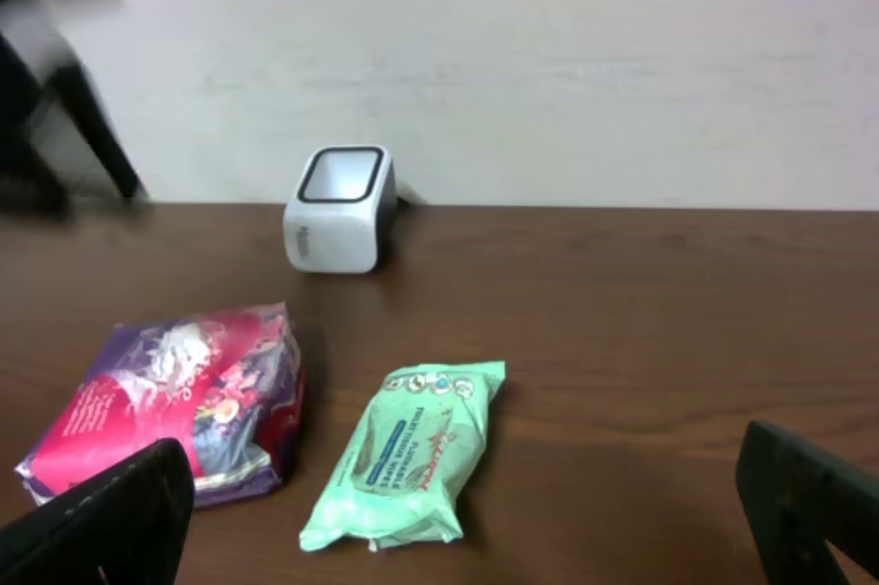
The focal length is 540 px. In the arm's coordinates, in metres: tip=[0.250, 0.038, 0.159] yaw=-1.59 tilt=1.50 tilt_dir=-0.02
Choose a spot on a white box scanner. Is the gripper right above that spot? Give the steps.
White box scanner: pixel (341, 209)
Where the gripper would land: below the picture
Gap right in the picture ≈ -0.104 m
Gap up in the picture ≈ 0.377 m
Picture right, in the arm's axes = (cos(yaw), sin(yaw)) = (cos(-1.59), sin(-1.59)) = (-0.019, -1.000)
Picture up, in the arm's axes = (-sin(yaw), cos(yaw)) = (1.000, -0.019)
Move = gap right × picture right + gap up × picture up = -0.104 × (-0.019, -1.000) + 0.377 × (1.000, -0.019) = (0.379, 0.097) m
Goal = tip + move = (0.250, 0.038) + (0.379, 0.097) = (0.629, 0.135) m
Length of the move = √(0.379² + 0.097²) = 0.391 m
Lined up (within 0.02 m)? 0.391 ≥ 0.02, so no
